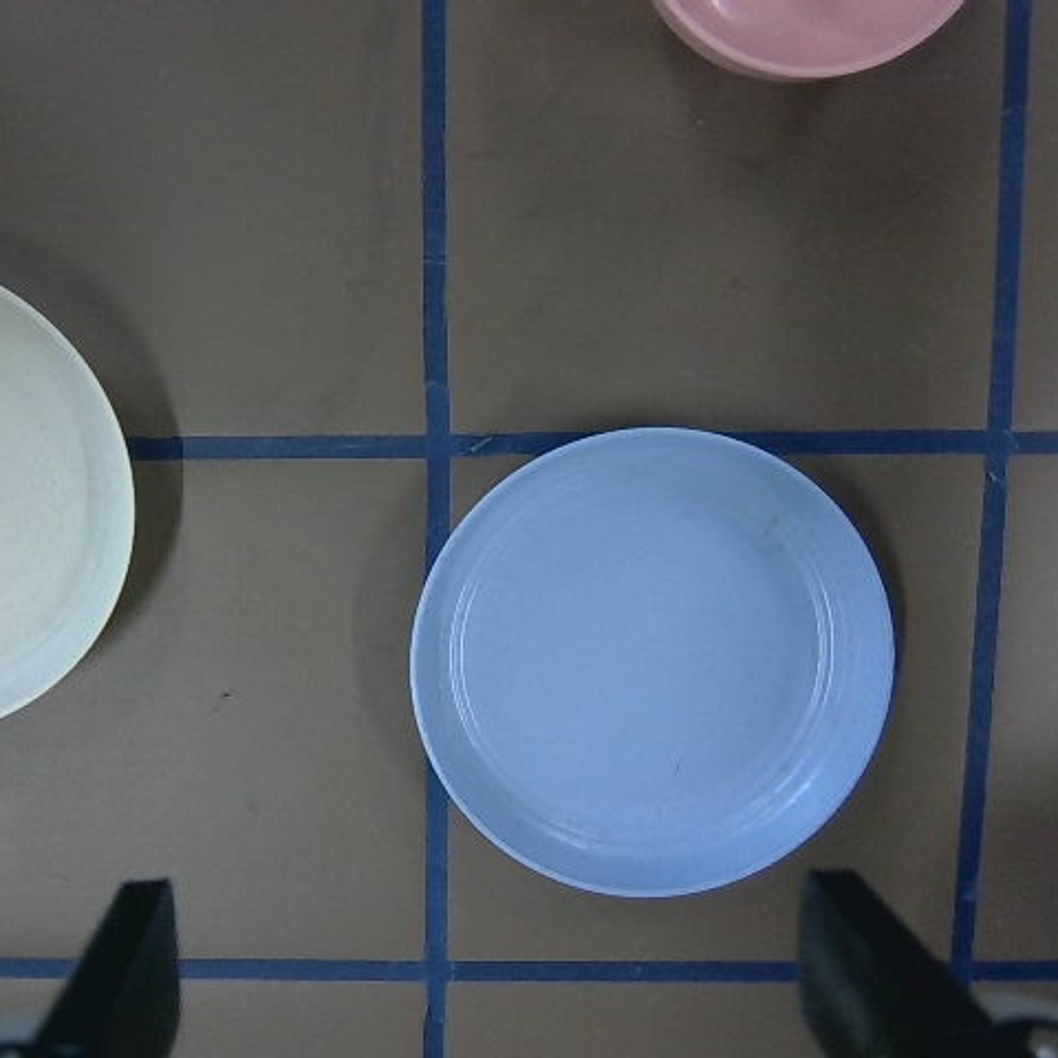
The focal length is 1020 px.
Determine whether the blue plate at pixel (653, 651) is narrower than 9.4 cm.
no
